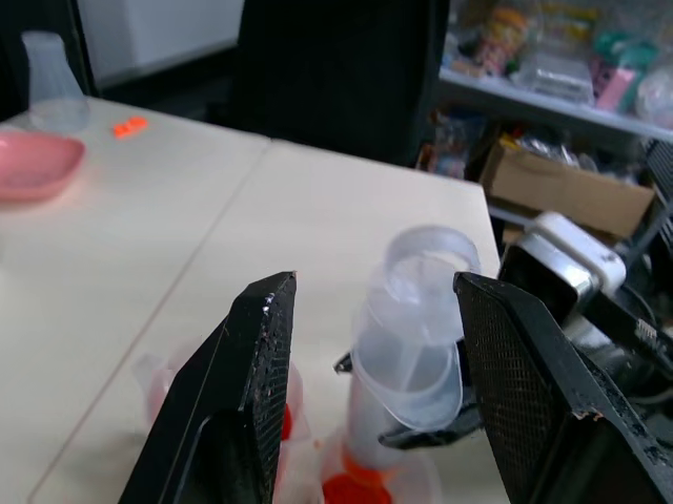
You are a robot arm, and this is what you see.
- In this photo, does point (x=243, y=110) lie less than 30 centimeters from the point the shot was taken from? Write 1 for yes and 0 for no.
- 0
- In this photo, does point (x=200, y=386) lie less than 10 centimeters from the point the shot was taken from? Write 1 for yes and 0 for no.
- 1
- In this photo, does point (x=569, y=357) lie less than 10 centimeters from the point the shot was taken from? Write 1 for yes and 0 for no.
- 1
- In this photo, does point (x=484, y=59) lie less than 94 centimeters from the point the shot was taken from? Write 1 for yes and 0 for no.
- 0
